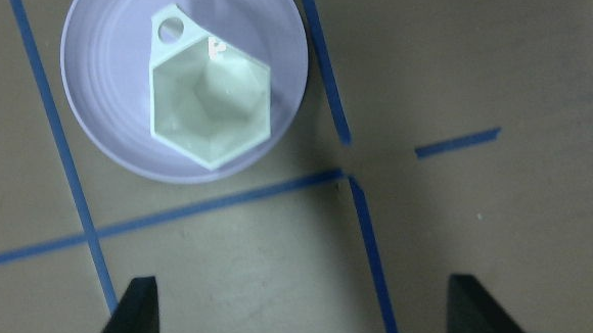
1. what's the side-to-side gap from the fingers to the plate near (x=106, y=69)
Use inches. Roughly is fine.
For the plate near (x=106, y=69): 6 inches to the left.
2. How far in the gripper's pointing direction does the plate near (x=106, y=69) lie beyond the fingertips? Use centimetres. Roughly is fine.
It's 27 centimetres.
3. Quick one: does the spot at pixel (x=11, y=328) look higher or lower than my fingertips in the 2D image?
In the 2D image, the spot at pixel (x=11, y=328) appears lower than the fingertips.
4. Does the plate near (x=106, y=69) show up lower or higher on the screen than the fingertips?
The plate near (x=106, y=69) is higher in the image.
